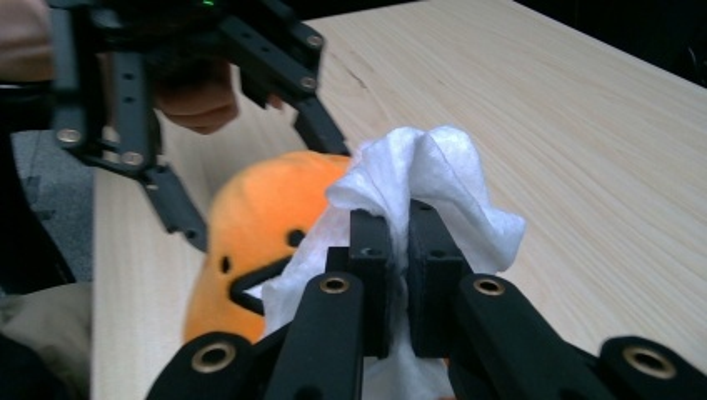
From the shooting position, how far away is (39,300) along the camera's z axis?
305 mm

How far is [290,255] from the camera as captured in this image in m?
0.107

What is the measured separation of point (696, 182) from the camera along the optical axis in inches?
11.52

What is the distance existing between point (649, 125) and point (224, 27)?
0.391 metres

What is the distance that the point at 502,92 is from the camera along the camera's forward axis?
0.387 meters

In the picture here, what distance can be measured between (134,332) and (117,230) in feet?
0.280

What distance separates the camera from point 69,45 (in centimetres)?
13.7

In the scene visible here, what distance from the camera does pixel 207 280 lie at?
0.396 feet

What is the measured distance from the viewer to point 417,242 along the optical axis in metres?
0.081

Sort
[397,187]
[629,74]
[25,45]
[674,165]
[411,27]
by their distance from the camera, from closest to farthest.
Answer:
[397,187] < [25,45] < [674,165] < [629,74] < [411,27]

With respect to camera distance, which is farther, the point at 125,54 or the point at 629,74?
the point at 629,74

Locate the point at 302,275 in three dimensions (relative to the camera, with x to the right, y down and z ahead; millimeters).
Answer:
(-14, 21, 99)

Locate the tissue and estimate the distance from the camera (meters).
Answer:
[434,192], 0.102 meters

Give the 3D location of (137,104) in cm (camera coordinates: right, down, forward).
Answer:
(-8.3, -3.7, 13.9)

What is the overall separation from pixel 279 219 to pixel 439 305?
0.055m

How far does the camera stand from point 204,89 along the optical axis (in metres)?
0.186

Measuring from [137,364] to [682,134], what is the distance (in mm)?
474

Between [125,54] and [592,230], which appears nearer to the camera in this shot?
[125,54]
